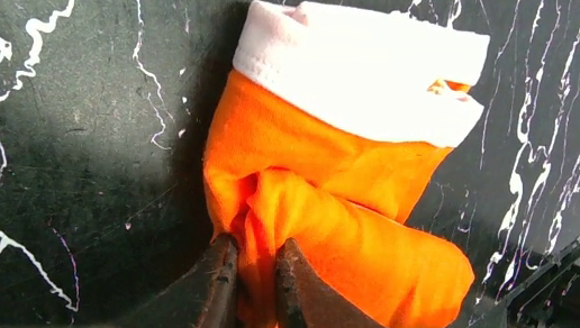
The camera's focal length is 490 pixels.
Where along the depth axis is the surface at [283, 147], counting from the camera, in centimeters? Looks like 13.2 centimetres.
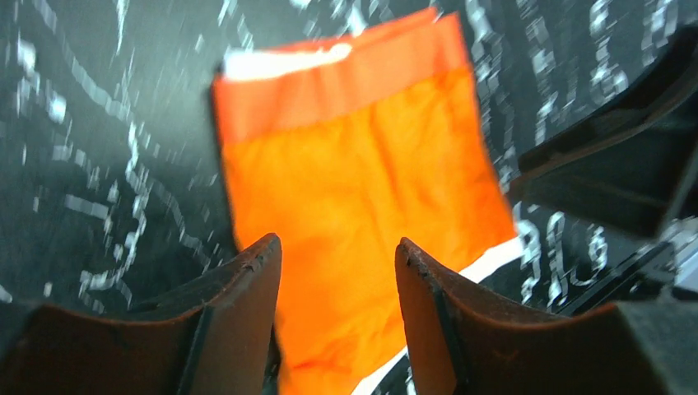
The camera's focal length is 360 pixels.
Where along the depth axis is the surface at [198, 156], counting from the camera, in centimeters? Looks like 18.3 centimetres.
